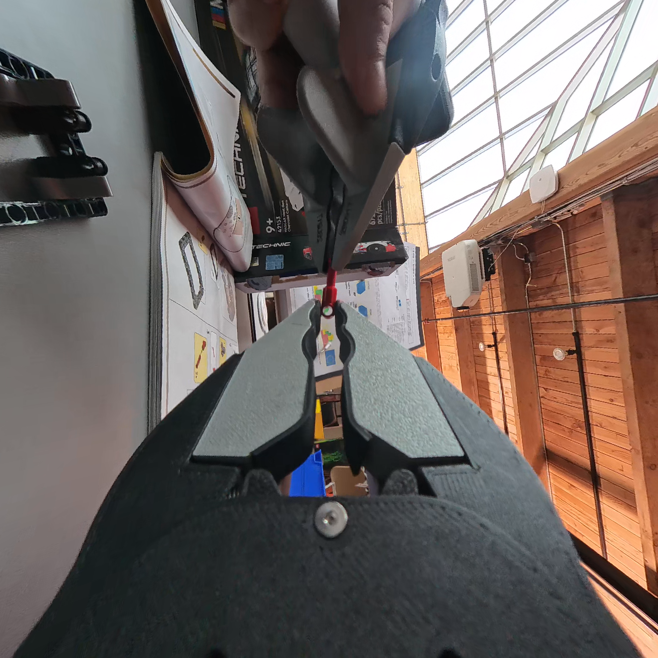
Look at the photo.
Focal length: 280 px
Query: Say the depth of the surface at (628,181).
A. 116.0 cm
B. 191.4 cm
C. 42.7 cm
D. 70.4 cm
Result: B. 191.4 cm
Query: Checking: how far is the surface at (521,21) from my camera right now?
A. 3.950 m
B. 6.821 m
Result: A. 3.950 m
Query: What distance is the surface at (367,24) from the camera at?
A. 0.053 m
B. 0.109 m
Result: B. 0.109 m
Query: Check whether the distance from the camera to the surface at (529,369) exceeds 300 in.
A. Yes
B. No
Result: B. No
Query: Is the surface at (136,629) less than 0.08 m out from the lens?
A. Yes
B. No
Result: A. Yes
